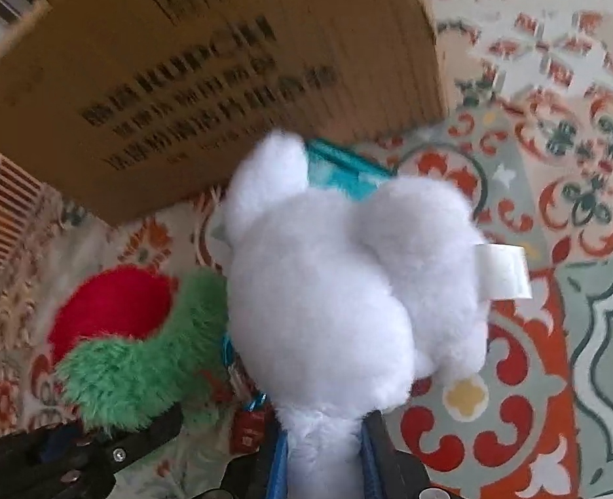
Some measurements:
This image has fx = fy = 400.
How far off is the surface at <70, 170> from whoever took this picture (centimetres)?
Approximately 20.5 centimetres
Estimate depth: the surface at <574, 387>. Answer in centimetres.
Approximately 12.9 centimetres
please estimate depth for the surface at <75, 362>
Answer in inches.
Approximately 4.6 inches
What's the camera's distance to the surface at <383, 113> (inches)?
Approximately 7.6 inches
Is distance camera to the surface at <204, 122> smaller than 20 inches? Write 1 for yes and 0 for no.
1
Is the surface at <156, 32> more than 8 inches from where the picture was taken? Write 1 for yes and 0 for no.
0
